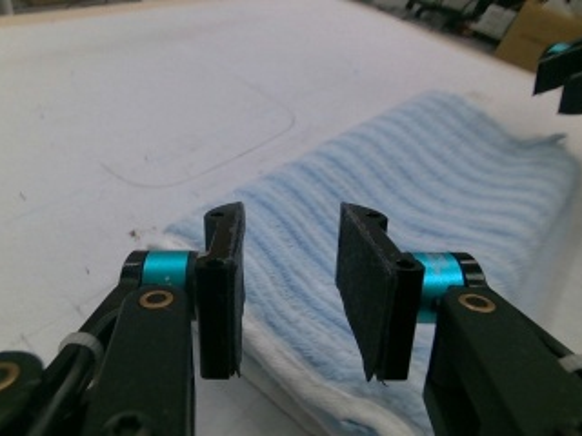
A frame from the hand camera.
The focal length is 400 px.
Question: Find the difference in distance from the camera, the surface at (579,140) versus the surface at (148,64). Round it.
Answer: 8 cm

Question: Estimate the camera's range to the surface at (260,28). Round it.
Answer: 42 cm

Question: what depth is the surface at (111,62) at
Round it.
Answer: 29 cm

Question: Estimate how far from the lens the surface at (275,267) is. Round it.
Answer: 17 cm

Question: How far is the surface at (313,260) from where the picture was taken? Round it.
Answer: 18 cm

